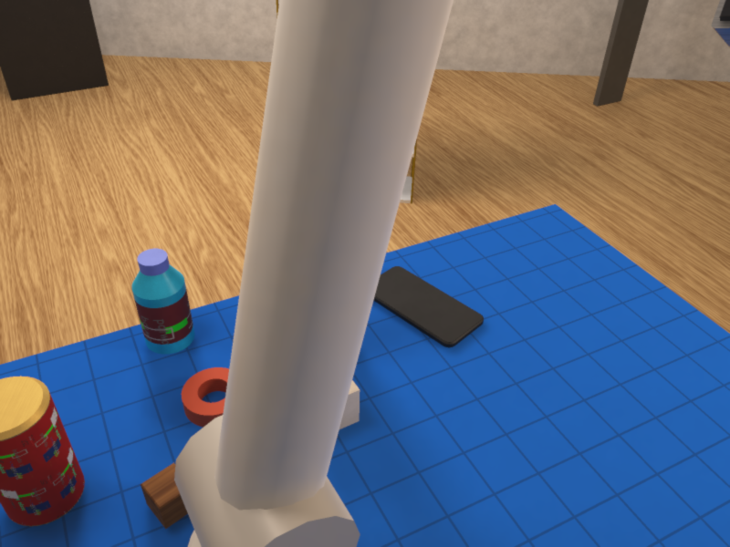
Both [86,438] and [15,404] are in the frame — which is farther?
[86,438]

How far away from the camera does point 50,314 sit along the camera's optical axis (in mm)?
2158

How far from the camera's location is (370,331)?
76.3 centimetres

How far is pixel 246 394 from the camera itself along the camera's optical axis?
0.39 meters

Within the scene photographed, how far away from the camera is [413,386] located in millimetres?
698

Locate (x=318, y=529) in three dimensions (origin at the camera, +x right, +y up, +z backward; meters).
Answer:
(-0.030, -0.167, -0.431)

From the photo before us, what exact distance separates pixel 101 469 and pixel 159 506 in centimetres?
9.8

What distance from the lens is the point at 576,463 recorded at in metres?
0.62

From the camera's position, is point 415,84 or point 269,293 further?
point 269,293

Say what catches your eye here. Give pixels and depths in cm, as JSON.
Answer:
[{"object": "block", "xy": [164, 497], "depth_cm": 55.2}, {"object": "can", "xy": [35, 455], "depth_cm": 51.6}, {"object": "bottle", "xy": [162, 304], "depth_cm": 68.5}, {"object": "phone", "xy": [426, 307], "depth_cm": 78.5}]

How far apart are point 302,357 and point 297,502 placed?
125mm

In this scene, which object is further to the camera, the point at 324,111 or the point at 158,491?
the point at 158,491

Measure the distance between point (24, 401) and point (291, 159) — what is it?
0.35 m

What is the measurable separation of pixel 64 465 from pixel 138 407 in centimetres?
12.3

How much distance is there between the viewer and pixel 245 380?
0.38 m

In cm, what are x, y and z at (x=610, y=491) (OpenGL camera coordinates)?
(22.3, -19.9, -60.2)

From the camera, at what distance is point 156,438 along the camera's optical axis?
63.9 centimetres

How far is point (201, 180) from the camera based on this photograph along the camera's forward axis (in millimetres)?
2849
